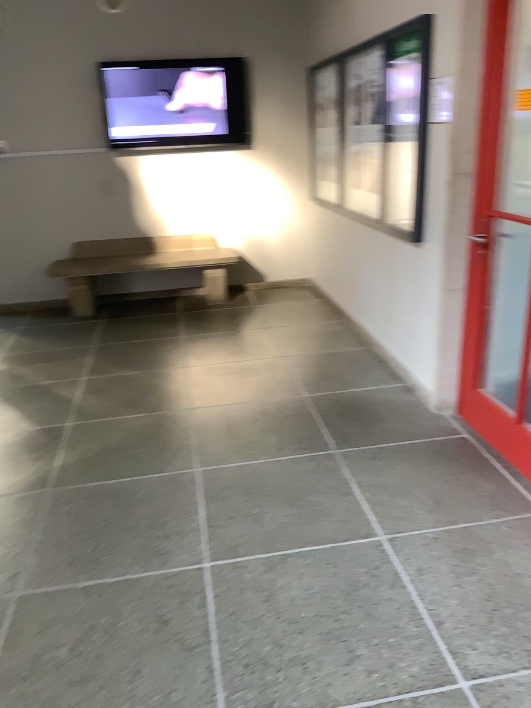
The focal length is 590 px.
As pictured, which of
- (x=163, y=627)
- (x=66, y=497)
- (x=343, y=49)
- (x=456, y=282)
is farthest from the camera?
(x=343, y=49)

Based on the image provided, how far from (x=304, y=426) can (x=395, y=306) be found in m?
1.06

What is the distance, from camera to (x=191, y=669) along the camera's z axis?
70.3 inches

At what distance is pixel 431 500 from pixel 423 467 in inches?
10.6

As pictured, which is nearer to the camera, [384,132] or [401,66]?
[401,66]

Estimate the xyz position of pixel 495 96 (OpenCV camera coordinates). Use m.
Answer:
(0.97, -1.09, 2.52)

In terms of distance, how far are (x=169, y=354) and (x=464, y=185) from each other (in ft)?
7.98

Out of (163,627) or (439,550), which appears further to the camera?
(439,550)

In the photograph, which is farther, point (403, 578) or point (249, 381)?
point (249, 381)

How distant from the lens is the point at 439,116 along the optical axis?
2830 millimetres

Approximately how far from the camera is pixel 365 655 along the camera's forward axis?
5.91ft

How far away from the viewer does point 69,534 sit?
7.96 feet

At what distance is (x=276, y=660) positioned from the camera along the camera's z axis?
1798 millimetres

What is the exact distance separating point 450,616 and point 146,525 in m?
1.23

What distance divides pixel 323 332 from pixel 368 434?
1.65 meters

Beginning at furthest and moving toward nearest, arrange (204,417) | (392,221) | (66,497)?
(392,221), (204,417), (66,497)

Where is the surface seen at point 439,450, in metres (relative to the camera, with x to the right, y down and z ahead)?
(0.85, 0.48, 2.90)

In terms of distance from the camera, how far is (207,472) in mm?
2809

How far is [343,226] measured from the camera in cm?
468

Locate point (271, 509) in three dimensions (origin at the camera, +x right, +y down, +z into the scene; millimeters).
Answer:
(19, 670, 2520)

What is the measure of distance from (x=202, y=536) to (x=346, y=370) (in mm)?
1808

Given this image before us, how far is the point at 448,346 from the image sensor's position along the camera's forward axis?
309 cm

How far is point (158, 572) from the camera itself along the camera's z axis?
86.1 inches
